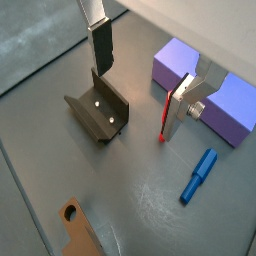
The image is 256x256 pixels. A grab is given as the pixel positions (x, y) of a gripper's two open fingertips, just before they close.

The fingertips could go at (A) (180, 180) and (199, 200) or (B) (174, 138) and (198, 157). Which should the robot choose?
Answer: A

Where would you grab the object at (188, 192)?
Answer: [[187, 166], [208, 187]]

